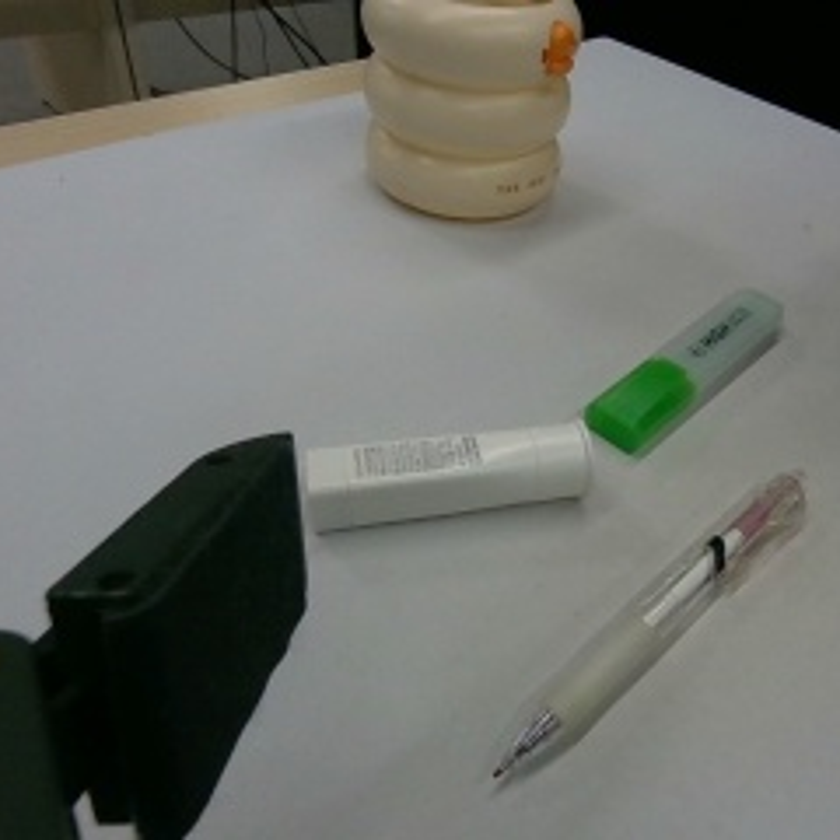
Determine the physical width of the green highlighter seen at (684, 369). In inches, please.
Approximately 1 inch
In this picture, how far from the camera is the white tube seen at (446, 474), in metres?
Approximately 0.23 metres
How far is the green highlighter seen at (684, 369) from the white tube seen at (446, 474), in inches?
Approximately 4 inches
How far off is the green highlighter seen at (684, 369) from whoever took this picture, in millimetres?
Approximately 295 millimetres
